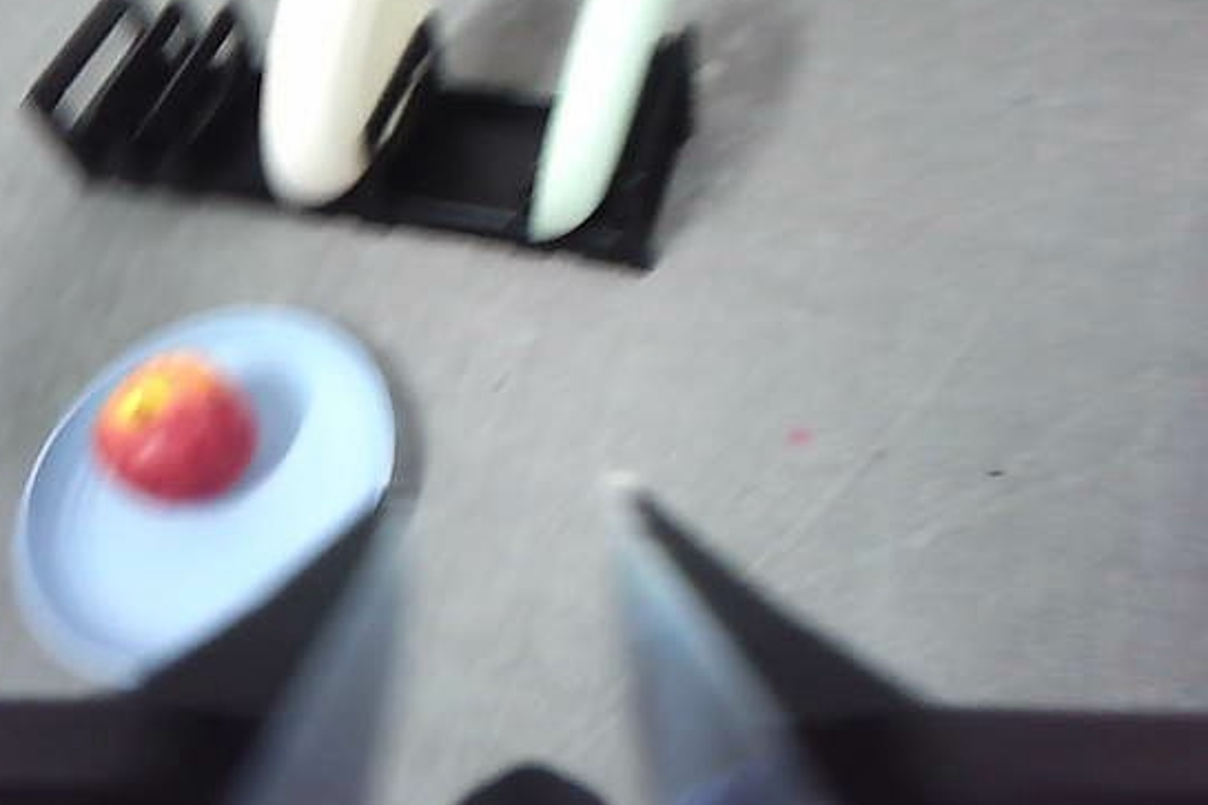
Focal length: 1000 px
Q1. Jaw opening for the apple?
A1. 73 millimetres

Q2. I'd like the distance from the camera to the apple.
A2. 481 millimetres

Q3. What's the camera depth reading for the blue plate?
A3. 509 millimetres

